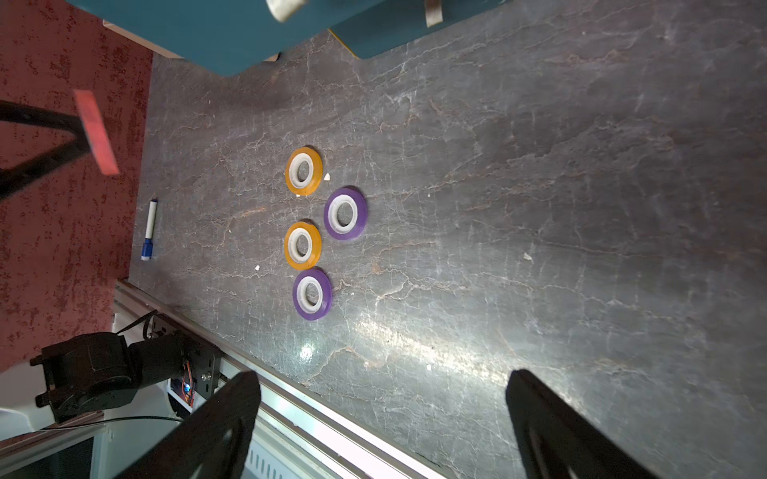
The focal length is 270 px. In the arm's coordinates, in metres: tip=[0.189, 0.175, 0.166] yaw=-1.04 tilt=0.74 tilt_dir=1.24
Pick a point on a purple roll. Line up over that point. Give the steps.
Purple roll: at (350, 196)
Where the gripper would land: (473, 311)
Gap right in the image ≈ -0.123 m
Gap up in the image ≈ 0.101 m
Image right, in the arm's axes = (cos(yaw), sin(yaw)) = (cos(-1.04), sin(-1.04)) = (0.506, -0.862)
Image up, in the arm's axes = (-sin(yaw), cos(yaw)) = (0.862, 0.506)
Move = gap right × image right + gap up × image up = -0.123 × (0.506, -0.862) + 0.101 × (0.862, 0.506) = (0.025, 0.157) m
New position = tip + move = (0.189, 0.175) + (0.025, 0.157) = (0.214, 0.332) m
Length of the move = √(0.025² + 0.157²) = 0.159 m
Already lined up (within 0.02 m)? 0.159 ≥ 0.02, so no
